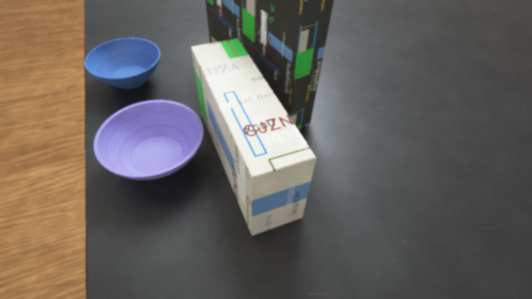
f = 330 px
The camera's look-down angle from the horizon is 49°.
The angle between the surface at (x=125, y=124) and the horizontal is 55°.
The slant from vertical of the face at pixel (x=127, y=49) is 33°.
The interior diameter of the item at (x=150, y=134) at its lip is 9.1 cm.
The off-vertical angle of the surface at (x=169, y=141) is 88°.
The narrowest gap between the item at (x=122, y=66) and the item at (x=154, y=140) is 4.8 cm.
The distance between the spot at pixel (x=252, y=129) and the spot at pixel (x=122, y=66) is 26.2 cm.
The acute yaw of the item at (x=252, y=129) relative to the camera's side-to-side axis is 68°.
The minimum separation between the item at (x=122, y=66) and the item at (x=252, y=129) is 6.7 cm.
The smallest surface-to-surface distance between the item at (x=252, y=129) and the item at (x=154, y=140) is 0.9 cm.
